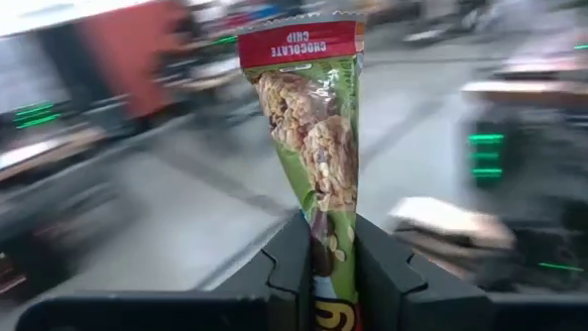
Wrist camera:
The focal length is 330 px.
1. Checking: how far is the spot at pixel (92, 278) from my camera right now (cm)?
239.2
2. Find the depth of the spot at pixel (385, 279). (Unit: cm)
6.5
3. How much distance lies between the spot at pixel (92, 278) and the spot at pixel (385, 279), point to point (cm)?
288.0
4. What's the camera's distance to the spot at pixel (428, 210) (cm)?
87.9
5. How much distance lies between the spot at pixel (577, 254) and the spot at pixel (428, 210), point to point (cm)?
46.2
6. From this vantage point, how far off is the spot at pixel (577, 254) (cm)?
41.7
